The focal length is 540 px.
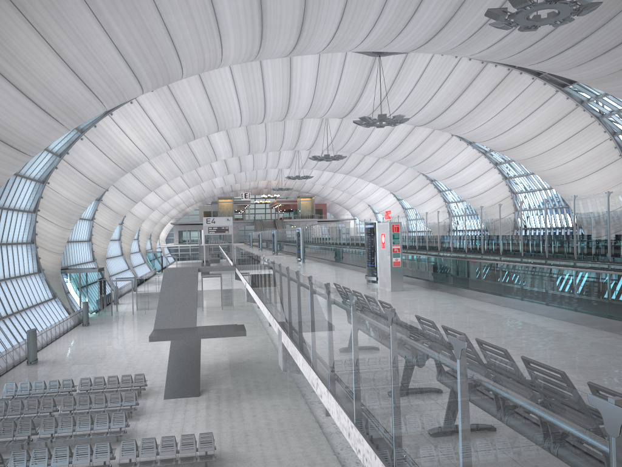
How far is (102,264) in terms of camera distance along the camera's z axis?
60.4 meters

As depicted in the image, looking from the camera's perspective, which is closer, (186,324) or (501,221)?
(501,221)

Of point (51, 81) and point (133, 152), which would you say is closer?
point (51, 81)

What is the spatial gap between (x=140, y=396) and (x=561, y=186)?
143 feet

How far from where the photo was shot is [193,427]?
60.9ft

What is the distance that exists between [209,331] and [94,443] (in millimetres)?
5523

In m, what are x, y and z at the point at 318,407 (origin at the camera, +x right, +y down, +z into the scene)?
(0.29, 6.65, 20.66)

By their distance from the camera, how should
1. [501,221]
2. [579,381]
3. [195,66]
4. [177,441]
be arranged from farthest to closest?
[195,66]
[177,441]
[501,221]
[579,381]

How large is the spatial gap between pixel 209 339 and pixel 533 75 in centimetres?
3066

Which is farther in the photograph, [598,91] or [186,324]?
[598,91]

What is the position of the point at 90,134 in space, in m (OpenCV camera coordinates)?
(-15.37, -6.87, 37.49)

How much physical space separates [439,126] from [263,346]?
27.9m

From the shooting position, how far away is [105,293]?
46190 mm

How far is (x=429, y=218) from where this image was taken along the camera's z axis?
60.8 feet

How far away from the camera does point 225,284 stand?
158ft

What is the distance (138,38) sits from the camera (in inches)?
885

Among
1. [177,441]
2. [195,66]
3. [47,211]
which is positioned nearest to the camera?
[177,441]

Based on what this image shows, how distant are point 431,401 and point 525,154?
5095cm

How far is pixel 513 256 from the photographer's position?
42.1 feet

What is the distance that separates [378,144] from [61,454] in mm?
53010

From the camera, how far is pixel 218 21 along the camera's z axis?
77.2 feet

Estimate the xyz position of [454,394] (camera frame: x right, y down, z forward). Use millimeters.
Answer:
(673, 756, 2535)

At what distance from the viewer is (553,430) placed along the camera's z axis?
179 cm
